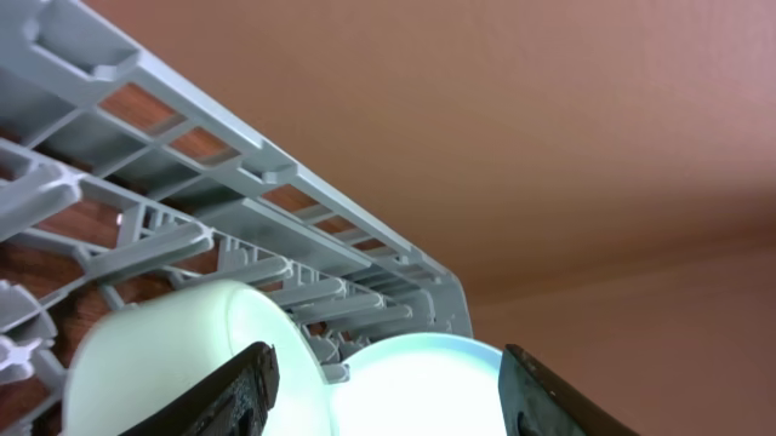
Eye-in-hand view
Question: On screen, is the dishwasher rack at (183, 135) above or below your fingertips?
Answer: above

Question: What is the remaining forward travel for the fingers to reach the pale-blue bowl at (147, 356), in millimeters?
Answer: 37 millimeters

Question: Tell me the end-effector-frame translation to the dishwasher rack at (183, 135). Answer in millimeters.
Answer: left by 97 millimeters; up by 29 millimeters; forward by 114 millimeters

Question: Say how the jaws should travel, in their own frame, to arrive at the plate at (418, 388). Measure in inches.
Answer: right by 0.9 inches; down by 5.8 inches; forward by 4.9 inches

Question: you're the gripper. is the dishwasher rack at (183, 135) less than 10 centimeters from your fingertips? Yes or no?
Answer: no

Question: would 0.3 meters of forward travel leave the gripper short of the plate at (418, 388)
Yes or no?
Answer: no

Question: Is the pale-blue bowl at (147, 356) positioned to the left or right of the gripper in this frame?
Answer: left

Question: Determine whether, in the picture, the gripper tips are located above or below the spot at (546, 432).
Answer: above

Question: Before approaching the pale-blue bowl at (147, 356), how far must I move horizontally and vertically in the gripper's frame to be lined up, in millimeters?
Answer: left by 87 millimeters; down by 35 millimeters

